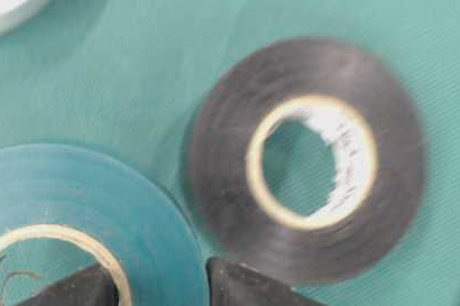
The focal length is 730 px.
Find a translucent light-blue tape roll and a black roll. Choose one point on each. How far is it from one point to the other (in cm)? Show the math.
Translucent light-blue tape roll: at (18, 188), depth ≈ 15.2 cm
Black roll: at (322, 82), depth ≈ 20.8 cm
Gap in the image plane ≈ 8.6 cm
Depth gap = 20.8 - 15.2 = 5.6 cm
Straight-line distance = √(gap in the image plane² + depth gap²) = √(8.6² + 5.6²) = 10.3 cm
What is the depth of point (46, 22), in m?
0.218
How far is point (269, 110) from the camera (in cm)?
20.7
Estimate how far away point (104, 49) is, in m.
0.220
